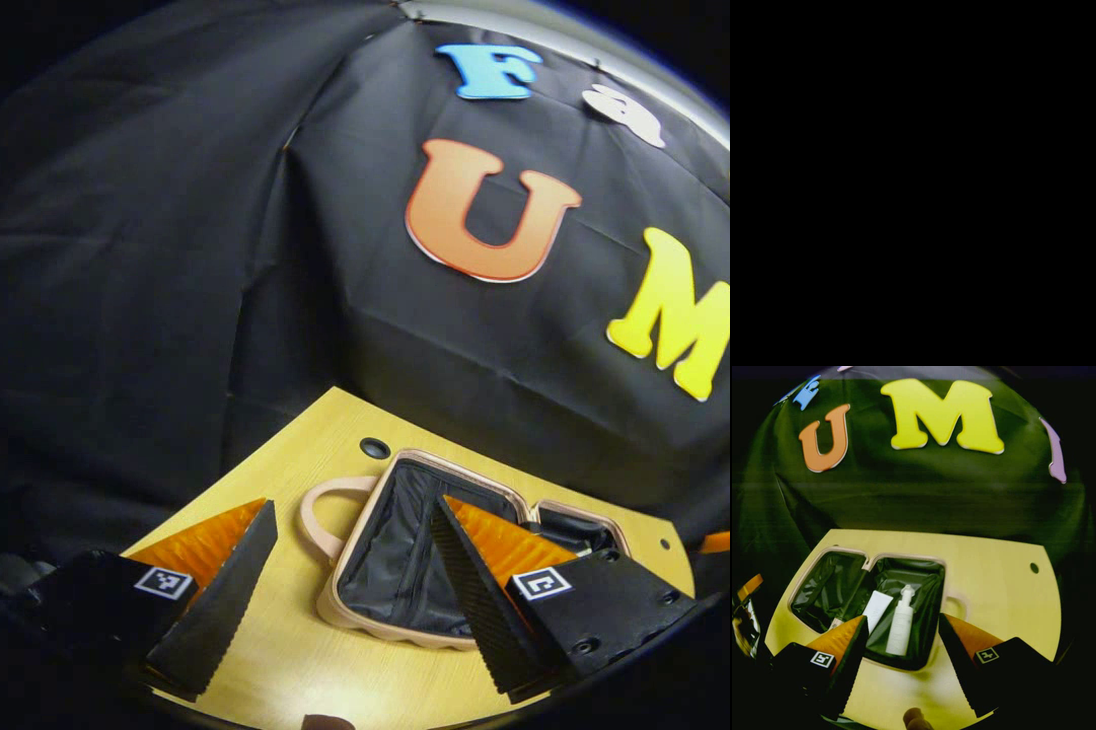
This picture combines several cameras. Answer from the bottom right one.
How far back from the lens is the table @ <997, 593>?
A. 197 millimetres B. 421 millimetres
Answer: B
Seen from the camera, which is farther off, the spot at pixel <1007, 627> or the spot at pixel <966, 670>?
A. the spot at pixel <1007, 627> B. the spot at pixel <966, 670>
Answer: A
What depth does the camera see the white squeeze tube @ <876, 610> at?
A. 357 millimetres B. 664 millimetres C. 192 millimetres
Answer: A
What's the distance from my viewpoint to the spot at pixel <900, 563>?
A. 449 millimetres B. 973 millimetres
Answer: A
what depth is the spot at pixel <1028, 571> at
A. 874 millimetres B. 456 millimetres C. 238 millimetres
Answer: B
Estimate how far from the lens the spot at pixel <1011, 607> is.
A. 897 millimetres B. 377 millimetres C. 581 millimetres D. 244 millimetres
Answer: B
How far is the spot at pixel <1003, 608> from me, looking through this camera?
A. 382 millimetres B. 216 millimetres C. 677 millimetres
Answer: A
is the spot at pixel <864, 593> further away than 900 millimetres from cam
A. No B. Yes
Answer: A
